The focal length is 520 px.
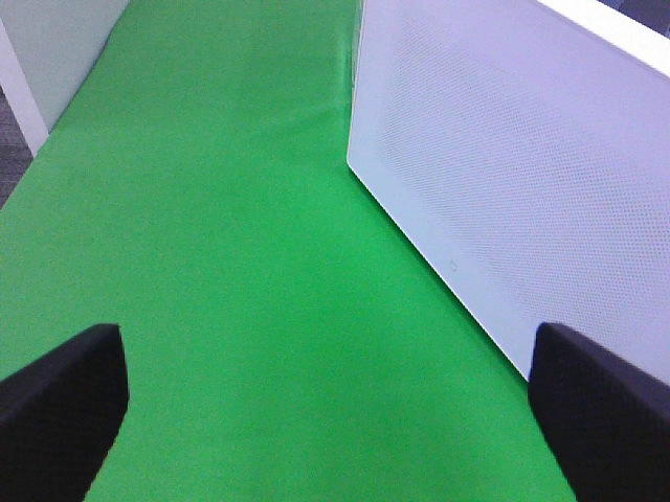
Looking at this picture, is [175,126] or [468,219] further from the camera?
[175,126]

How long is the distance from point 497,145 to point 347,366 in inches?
7.28

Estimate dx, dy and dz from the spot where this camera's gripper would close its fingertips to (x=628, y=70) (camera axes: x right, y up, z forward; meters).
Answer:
(0.127, 0.100, 0.104)

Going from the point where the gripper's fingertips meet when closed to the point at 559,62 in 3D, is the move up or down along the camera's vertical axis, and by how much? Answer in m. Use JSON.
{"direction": "up", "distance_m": 0.113}

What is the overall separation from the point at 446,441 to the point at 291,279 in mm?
167

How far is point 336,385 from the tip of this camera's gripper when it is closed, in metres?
0.256

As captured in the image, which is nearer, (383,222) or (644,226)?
(644,226)

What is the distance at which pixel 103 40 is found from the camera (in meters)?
0.659

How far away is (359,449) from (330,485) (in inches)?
1.14

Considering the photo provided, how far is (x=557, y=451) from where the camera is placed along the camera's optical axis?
4.38 inches

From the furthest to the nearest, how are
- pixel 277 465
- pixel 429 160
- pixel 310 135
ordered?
pixel 310 135, pixel 429 160, pixel 277 465

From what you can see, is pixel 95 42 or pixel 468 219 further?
pixel 95 42

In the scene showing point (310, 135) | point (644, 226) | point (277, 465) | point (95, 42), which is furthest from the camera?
point (95, 42)

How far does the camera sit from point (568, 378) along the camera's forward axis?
105mm

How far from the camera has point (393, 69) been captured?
0.379 m

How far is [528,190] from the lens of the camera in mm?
300

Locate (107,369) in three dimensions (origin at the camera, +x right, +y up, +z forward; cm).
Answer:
(-4.7, -3.0, 10.9)

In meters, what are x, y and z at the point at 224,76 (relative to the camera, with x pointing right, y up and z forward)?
(-0.126, 0.176, 0.604)

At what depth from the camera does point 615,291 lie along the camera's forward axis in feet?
0.887

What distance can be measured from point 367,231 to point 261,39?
0.339 m

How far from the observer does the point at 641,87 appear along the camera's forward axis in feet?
0.728

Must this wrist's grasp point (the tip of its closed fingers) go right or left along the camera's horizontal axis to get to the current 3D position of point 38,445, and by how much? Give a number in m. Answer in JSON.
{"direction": "left", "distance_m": 0.049}

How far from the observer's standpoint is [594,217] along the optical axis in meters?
0.266

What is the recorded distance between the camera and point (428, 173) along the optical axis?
0.382 meters

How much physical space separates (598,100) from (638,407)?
195mm

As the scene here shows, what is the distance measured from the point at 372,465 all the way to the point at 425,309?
12.5cm

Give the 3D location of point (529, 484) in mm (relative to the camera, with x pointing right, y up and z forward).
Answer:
(122, -160, 326)
